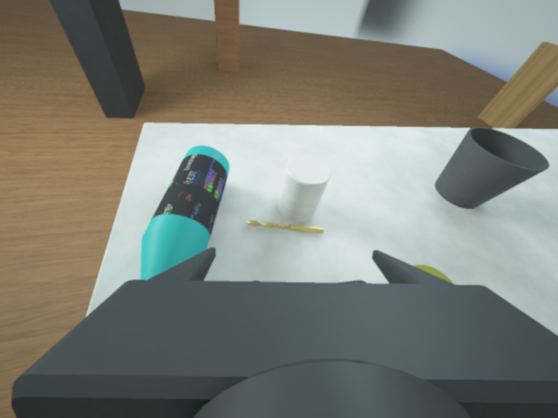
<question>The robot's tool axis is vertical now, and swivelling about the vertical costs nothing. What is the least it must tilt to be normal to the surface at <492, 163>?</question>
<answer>Approx. 81°.</answer>
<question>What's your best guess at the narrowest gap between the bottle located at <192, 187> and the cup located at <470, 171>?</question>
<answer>Approx. 29 centimeters.</answer>
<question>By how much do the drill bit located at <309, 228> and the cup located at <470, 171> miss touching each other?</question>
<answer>Approx. 20 centimeters.</answer>
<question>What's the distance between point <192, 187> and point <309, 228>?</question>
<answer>Approx. 12 centimeters.</answer>
